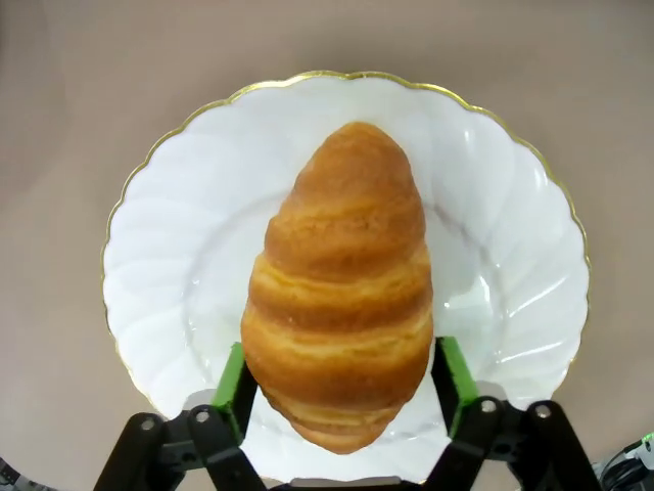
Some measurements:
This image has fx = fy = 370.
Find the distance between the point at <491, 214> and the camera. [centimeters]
Measured from the camera, the point at <491, 214> is 12.1 centimeters away.
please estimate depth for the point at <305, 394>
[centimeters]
The z-distance from the camera to the point at <305, 394> is 11.0 centimeters.
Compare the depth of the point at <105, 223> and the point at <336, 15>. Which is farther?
Of the point at <105, 223> and the point at <336, 15>, the one with the larger depth is the point at <105, 223>.
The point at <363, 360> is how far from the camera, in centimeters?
The point at <363, 360> appears at a camera distance of 10.4 centimeters.
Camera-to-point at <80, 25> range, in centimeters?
The point at <80, 25> lies at roughly 10.7 centimeters from the camera.
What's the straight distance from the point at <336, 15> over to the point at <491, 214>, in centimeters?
The distance of the point at <336, 15> from the point at <491, 214> is about 8.6 centimeters.
